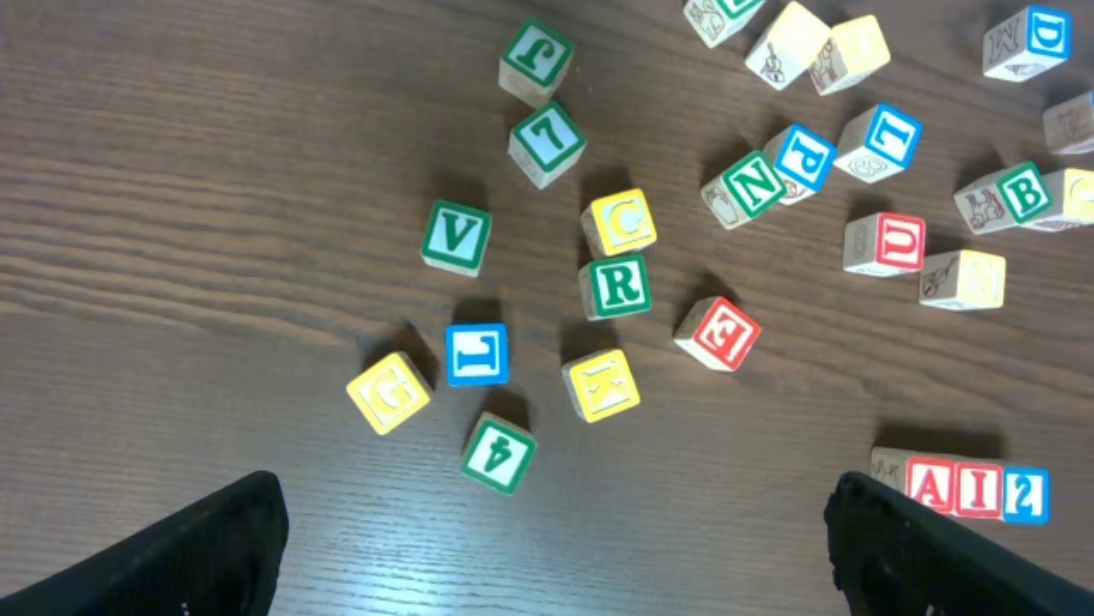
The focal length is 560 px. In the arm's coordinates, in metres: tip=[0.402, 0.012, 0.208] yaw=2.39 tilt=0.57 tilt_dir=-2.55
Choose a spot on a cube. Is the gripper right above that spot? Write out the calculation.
Cube: at (544, 137)
Where the gripper would land: (494, 412)
Error right in the image ≈ 0.022 m
Error up in the image ≈ 0.142 m
Image right, in the arm's axes = (cos(yaw), sin(yaw)) = (cos(2.39), sin(2.39)) = (-0.731, 0.683)
Image up, in the arm's axes = (-sin(yaw), cos(yaw)) = (-0.683, -0.731)
Move = error right · image right + error up · image up = 0.022 · (-0.731, 0.683) + 0.142 · (-0.683, -0.731) = (-0.113, -0.089) m
Goal = tip + move = (0.402, 0.012) + (-0.113, -0.089) = (0.289, -0.077) m
Distance to move = √((-0.113)² + (-0.089)²) = 0.144 m
Lined up (within 0.02 m)? 0.144 ≥ 0.02, so no
